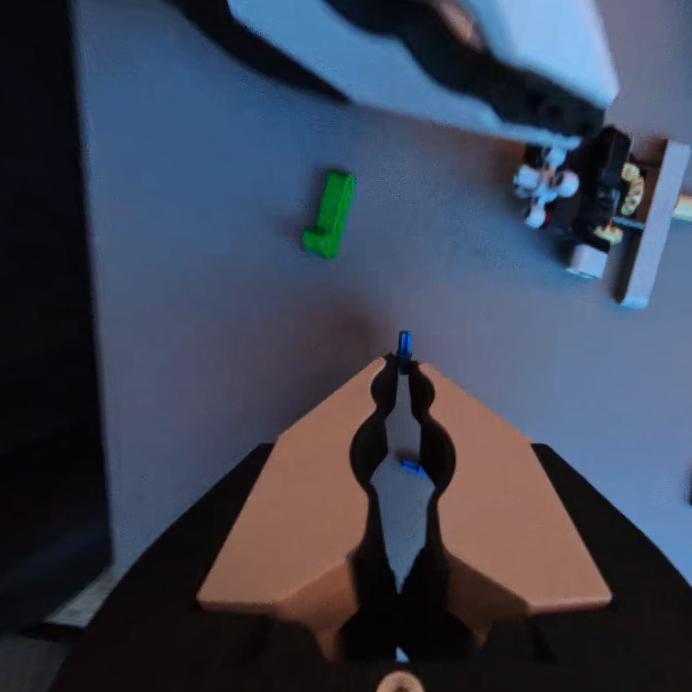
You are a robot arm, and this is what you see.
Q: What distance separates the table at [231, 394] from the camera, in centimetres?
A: 18.4 centimeters
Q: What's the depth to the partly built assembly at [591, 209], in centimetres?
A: 13.4 centimeters
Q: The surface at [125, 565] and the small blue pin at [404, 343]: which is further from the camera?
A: The surface at [125, 565]
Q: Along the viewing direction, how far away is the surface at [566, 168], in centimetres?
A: 13.1 centimeters
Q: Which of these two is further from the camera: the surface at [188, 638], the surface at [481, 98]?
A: The surface at [481, 98]
